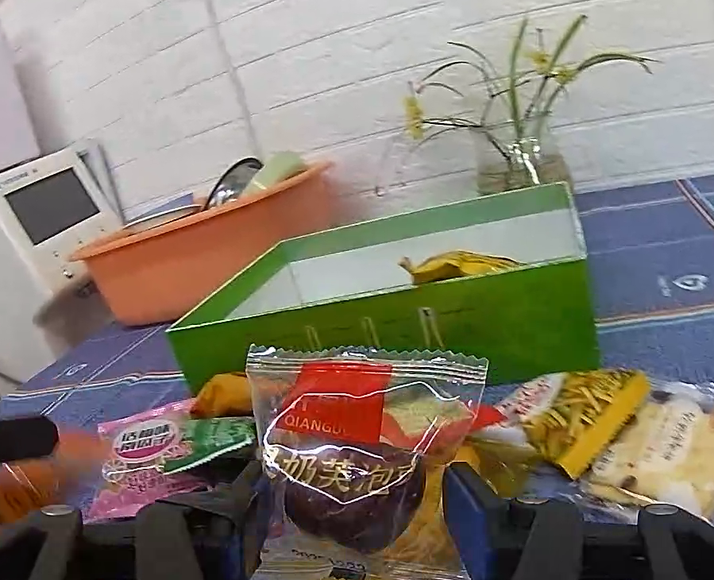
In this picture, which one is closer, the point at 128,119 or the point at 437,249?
the point at 437,249

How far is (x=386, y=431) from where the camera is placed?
0.447 feet

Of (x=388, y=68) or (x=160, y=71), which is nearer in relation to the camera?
(x=388, y=68)

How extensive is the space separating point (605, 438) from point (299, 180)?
1.597ft

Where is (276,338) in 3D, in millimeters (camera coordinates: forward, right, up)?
(368, -50, -30)

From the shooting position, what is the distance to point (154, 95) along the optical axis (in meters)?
0.871

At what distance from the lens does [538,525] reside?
0.083 metres

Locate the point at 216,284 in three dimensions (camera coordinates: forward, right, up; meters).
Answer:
(0.640, -0.155, 0.007)

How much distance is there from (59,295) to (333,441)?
0.794 metres

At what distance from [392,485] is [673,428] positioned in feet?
0.537

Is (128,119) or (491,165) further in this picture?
(128,119)

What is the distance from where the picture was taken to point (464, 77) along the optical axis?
2.337 feet

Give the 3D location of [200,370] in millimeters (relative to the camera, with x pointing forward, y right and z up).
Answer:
(398, -109, -55)

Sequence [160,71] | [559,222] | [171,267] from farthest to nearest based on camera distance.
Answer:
1. [160,71]
2. [171,267]
3. [559,222]

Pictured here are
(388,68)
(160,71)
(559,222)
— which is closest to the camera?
(559,222)

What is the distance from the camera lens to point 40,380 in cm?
64.3

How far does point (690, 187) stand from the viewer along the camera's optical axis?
0.616 metres

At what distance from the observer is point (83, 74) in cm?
89.7

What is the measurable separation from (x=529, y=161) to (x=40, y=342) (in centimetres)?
73.9

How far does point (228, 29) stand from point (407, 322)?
0.642 m

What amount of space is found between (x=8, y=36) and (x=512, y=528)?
1.197 meters

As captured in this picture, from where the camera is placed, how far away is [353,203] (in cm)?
83.5

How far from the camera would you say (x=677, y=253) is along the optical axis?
446mm
